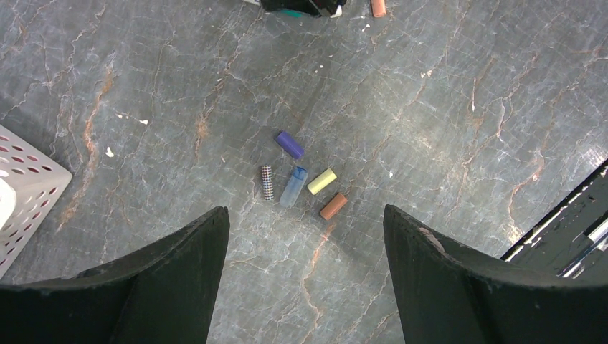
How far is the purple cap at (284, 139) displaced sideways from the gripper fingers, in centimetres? left: 2.1cm
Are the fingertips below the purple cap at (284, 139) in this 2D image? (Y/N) Y
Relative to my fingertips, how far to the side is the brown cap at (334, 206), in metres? right: 0.029m
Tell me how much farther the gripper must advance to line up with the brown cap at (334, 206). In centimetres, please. 9.7cm
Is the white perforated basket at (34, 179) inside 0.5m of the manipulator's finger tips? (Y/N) Y
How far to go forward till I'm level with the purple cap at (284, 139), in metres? 0.141m
